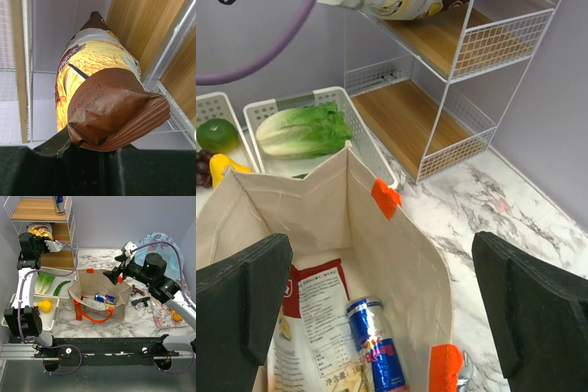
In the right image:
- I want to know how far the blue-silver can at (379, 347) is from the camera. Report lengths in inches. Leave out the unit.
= 17.1
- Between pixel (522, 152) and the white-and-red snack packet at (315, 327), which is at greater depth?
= pixel (522, 152)
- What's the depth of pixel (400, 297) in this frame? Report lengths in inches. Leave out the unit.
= 16.8
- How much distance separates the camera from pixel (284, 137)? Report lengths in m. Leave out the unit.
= 0.608
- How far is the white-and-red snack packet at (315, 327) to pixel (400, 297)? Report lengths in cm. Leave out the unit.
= 14.2
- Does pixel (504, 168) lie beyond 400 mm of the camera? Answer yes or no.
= Yes.
